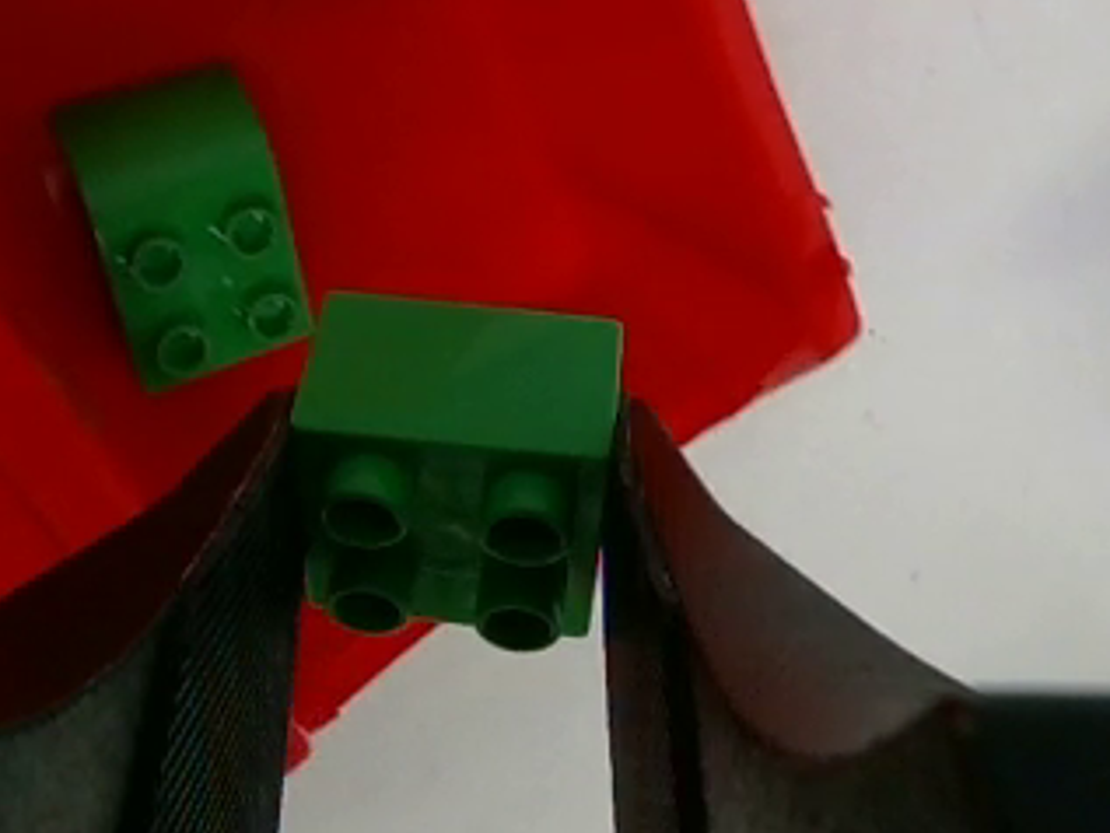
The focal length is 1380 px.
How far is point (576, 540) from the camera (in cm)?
13.5
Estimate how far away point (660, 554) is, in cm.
9.9
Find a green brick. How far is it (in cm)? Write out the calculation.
Location: (173, 159)
Edges: (143, 86), (238, 361)
Apparent size = √((238 - 143)² + (361 - 86)²) = 291 px
Actual size ≈ 4.8 cm
Distance = focal length × actual size / apparent size = 1380 × 4.8 / 291 = 22.8 cm
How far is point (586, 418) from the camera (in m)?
0.132
